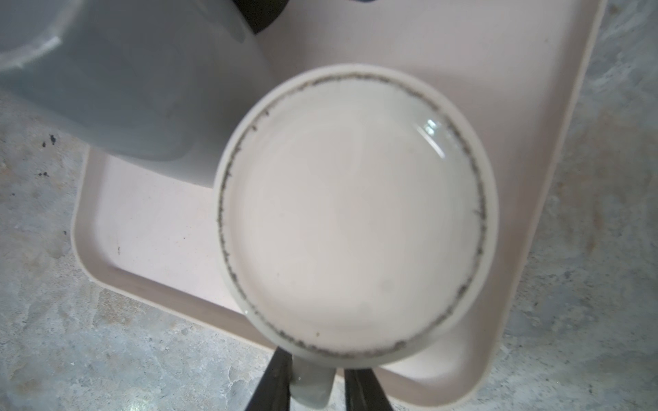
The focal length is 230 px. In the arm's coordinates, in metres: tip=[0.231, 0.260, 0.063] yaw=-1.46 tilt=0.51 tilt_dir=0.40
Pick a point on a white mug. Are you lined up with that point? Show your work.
White mug: at (357, 197)
Spot straight below the gripper: (320, 349)
Error right in the image ≈ 0.014 m
Error up in the image ≈ 0.055 m
Image right, in the arm's axes = (cos(yaw), sin(yaw)) = (cos(-1.46), sin(-1.46)) = (0.111, -0.994)
Image up, in the arm's axes = (-sin(yaw), cos(yaw)) = (0.994, 0.111)
Move = error right × image right + error up × image up = 0.014 × (0.111, -0.994) + 0.055 × (0.994, 0.111) = (0.056, -0.008) m
Target = tip + move = (0.231, 0.260) + (0.056, -0.008) = (0.287, 0.252) m
Distance to move = √(0.056² + (-0.008)²) = 0.057 m
Lined up (within 0.02 m)? 0.057 ≥ 0.02, so no
